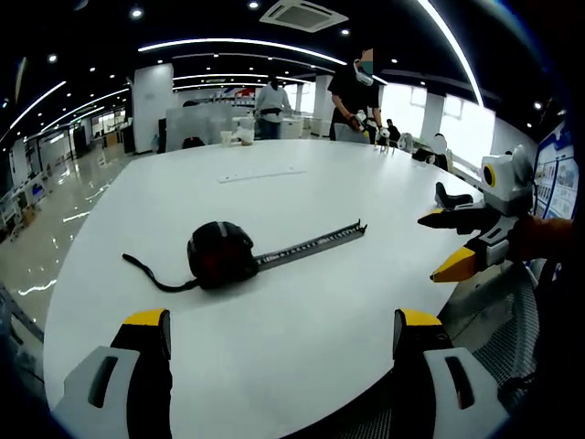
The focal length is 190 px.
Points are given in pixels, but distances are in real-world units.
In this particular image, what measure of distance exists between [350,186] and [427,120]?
228.00 inches

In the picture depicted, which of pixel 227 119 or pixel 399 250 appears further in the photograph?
pixel 227 119

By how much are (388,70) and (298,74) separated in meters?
3.112

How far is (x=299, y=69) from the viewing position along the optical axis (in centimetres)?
520.0

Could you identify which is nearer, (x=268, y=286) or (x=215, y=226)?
(x=215, y=226)

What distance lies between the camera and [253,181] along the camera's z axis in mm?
569

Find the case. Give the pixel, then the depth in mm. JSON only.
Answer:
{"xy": [221, 255], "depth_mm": 216}

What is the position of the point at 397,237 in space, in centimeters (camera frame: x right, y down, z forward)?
(24.6, 3.2, 38.4)

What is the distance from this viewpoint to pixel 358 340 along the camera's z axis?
19.7 centimetres

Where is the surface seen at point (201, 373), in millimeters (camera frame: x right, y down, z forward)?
(-95, 166, 149)

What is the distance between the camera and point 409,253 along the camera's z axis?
0.339m

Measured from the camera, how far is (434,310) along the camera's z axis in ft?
0.725

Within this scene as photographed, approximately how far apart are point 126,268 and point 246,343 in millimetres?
249

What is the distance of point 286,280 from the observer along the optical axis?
0.906ft

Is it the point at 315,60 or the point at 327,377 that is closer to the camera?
the point at 327,377

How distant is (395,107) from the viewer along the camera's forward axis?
4.692 metres

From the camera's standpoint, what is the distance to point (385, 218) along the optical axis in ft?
1.481

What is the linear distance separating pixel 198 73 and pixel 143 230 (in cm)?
688.5
